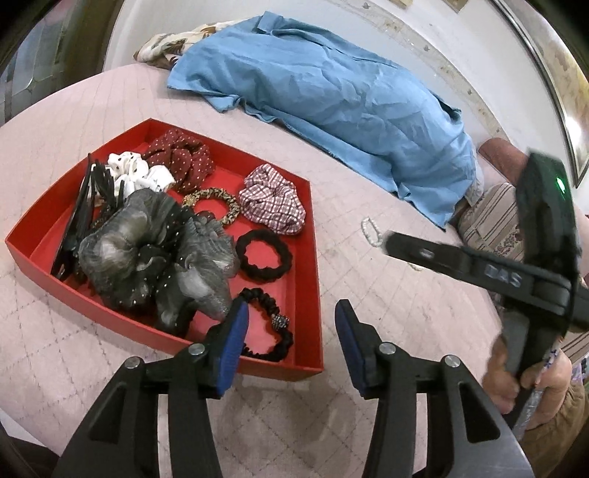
> Point (x=324, y=270): less than 40 centimeters from camera?
Yes.
> Give me the range from the camera to point (x=136, y=348).
10.7 centimeters.
> How far from the camera would you say point (x=154, y=107) is?
30.8 centimeters.
> Point (x=166, y=327) and point (x=177, y=97): how much farther off is the second one?
26.8 centimeters.
> Compared with point (x=137, y=83), is point (x=270, y=178) closer to the camera?
Yes.
> how far away is point (x=166, y=327) from point (x=137, y=83)
58.9 centimeters.
